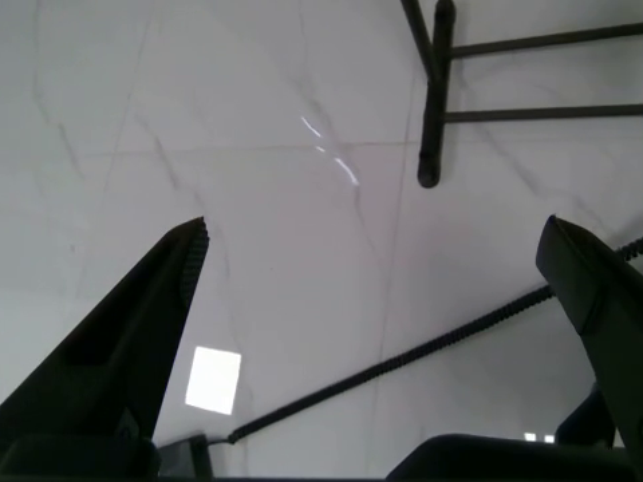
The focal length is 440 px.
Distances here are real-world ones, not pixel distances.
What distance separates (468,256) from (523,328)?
152 millimetres

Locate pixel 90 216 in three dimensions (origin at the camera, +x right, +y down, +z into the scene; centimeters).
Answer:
(-60.3, -6.5, 116.0)

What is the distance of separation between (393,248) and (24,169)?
3.726ft

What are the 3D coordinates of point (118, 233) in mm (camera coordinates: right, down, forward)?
(-505, -18, 1106)

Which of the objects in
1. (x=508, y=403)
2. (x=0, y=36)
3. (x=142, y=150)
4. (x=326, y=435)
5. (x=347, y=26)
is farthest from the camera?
(x=0, y=36)

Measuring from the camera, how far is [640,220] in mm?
681

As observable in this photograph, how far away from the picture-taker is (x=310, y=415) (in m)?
0.82

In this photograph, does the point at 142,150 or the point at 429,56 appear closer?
the point at 429,56

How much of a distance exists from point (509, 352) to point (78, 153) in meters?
1.20

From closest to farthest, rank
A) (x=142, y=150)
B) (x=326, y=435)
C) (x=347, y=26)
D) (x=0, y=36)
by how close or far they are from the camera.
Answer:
(x=326, y=435) → (x=347, y=26) → (x=142, y=150) → (x=0, y=36)

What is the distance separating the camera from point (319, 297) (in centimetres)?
86.5

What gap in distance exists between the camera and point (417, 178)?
0.85m

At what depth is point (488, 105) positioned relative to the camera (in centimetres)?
82.4

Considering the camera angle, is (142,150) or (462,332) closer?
(462,332)

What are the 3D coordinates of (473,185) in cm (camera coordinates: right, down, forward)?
(28.2, -10.3, 79.8)

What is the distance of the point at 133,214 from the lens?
1.10m

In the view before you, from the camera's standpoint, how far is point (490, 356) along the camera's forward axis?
722mm

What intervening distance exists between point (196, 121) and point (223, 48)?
0.672 ft

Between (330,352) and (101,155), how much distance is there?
84.2 centimetres

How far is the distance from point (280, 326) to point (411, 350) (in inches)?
10.53

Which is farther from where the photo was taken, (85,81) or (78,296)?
(85,81)

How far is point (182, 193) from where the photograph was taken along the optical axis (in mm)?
1061

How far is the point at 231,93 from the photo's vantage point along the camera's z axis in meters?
1.08
